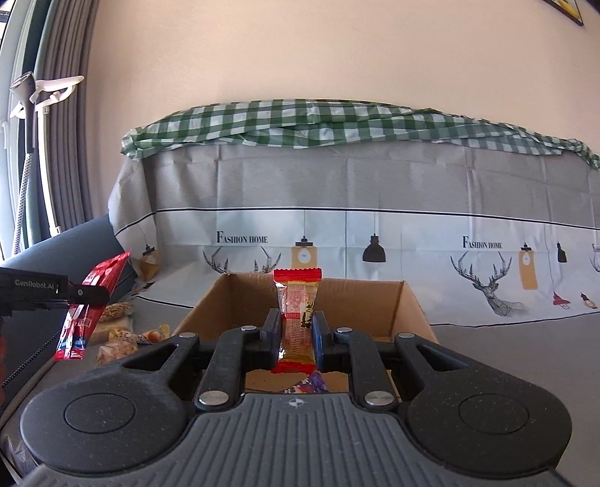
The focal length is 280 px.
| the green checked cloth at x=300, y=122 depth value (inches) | 24.7 |
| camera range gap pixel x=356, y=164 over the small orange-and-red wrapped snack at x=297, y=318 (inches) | 19.9 |
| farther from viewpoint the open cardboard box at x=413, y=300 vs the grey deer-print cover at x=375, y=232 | grey deer-print cover |
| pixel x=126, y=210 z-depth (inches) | 23.7 |
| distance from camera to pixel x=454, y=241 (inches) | 24.5 |
